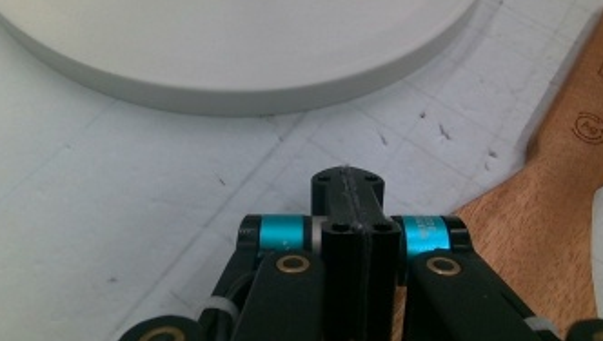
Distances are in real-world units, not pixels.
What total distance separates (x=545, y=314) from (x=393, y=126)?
6.7 cm

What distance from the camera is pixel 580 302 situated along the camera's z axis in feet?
0.331

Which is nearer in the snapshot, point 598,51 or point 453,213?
point 453,213

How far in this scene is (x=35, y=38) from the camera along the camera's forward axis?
12.1 cm

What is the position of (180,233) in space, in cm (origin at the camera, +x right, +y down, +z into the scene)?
(-3.3, 1.7, 10.8)

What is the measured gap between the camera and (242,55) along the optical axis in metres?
0.122

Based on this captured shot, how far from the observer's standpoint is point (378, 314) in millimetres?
68

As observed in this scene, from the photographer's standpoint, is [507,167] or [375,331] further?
[507,167]

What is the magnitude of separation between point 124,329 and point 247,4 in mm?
104

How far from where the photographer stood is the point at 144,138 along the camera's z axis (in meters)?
0.121

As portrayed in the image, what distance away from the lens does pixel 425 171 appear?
12.1 centimetres

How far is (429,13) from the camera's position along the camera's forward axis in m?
0.135

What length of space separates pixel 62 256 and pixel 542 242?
0.132 meters

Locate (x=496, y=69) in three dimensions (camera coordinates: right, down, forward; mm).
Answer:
(70, -36, 141)

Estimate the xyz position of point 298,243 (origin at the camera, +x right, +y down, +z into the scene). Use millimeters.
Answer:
(0, 13, 71)

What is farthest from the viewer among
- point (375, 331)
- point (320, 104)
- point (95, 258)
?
point (320, 104)

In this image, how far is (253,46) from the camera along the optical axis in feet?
0.407

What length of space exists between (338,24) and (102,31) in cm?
7.4

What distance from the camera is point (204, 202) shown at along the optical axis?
0.370 feet

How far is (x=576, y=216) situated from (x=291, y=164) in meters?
0.086

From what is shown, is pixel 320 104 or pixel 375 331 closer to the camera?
pixel 375 331

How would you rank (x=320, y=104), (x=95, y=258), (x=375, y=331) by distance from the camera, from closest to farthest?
(x=375, y=331) < (x=95, y=258) < (x=320, y=104)

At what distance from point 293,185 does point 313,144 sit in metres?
0.016
